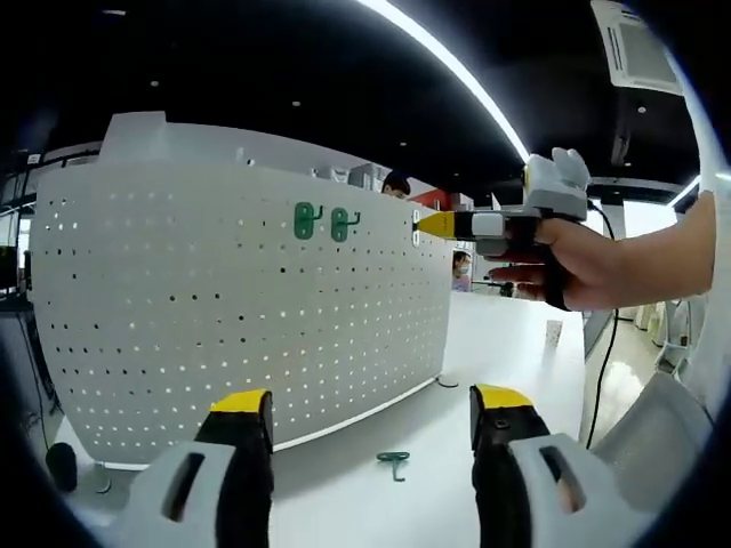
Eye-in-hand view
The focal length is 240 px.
Q1. What distance is the white table seen at <503, 343> from the camera at?
A1. 72.9 cm

Q2. What's the depth of pixel <173, 297> in this frame?
A2. 18.3 cm

Q3. Distance of pixel <273, 155> relative to the white table seen at <503, 343>?
A3. 295.8 cm

Q4. Who's farther from the camera here, pixel <305, 340> or pixel <273, 155>?
A4. pixel <273, 155>

Q5. Pixel <206, 136> is how far from pixel <173, 297>?
A5. 288.5 cm

Q6. Give the range difference of pixel <206, 136> relative to pixel <364, 300>.
A6. 155.9 cm

Q7. What's the camera depth reading for pixel <177, 352>?
A7. 18.6 cm

Q8. How much distance separates the camera from pixel <521, 139>?
A8. 224.3 cm

